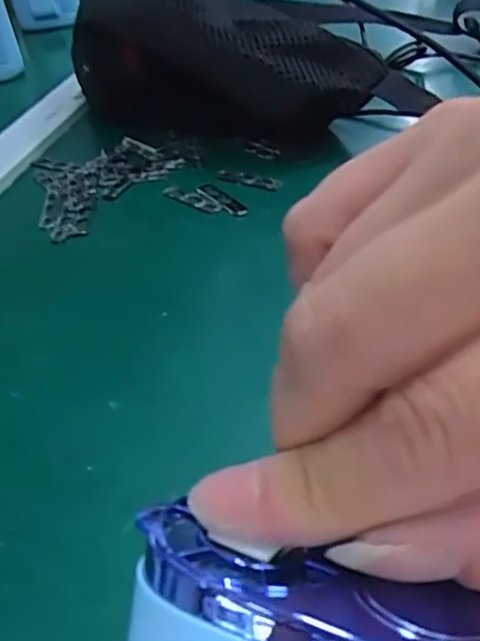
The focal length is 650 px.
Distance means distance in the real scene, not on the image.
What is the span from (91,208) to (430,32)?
0.309 meters

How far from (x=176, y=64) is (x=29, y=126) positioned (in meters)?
0.138

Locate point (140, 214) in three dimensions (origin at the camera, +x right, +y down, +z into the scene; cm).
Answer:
(-5.6, -6.0, 37.7)

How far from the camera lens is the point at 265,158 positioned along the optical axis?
409mm

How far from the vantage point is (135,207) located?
38.1cm

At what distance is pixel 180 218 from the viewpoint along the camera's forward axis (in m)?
0.369

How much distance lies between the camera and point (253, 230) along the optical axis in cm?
36.8

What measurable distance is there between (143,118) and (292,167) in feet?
0.373

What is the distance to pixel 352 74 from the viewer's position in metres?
0.384

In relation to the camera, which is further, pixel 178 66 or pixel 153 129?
pixel 153 129

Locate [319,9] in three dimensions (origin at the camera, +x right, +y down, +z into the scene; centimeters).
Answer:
(6.5, -25.0, 53.5)

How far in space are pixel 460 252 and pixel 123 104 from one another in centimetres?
38.6

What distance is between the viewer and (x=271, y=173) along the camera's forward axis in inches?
15.37

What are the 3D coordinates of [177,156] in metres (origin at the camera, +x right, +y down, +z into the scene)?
(-0.039, -0.104, 0.422)

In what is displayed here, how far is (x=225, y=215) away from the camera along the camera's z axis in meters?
0.363

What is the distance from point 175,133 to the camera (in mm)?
443

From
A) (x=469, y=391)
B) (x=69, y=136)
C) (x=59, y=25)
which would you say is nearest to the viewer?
(x=469, y=391)

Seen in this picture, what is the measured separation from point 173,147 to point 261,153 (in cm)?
6.1

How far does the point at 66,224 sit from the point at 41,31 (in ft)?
1.464

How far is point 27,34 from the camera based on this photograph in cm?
71.8

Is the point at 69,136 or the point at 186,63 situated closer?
the point at 186,63

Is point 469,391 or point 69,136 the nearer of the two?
point 469,391

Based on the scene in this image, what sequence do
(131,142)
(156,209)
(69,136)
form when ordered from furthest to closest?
(69,136), (131,142), (156,209)
